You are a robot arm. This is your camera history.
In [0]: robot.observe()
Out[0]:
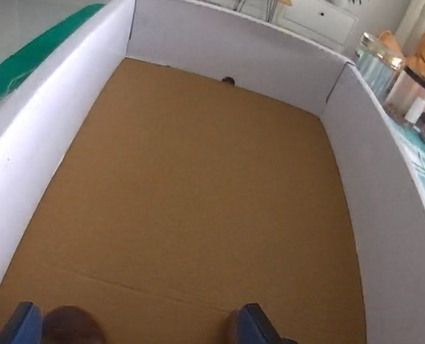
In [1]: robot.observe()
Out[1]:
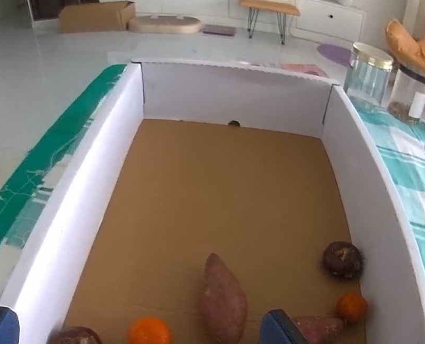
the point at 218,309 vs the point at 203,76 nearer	The point at 218,309.
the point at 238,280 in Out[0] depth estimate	23 centimeters.
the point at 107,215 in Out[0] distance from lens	23 centimeters.
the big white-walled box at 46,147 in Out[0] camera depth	21 centimeters.
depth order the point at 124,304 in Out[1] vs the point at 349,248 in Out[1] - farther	The point at 349,248 in Out[1].
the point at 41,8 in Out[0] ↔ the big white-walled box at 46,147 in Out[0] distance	226 centimeters.
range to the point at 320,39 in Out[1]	265 centimeters.
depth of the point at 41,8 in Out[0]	185 centimeters.
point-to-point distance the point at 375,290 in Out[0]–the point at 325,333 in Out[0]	7 centimeters.
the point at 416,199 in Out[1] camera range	44 centimeters.
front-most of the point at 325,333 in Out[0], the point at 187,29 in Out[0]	The point at 325,333 in Out[0].
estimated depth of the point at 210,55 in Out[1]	216 centimeters.
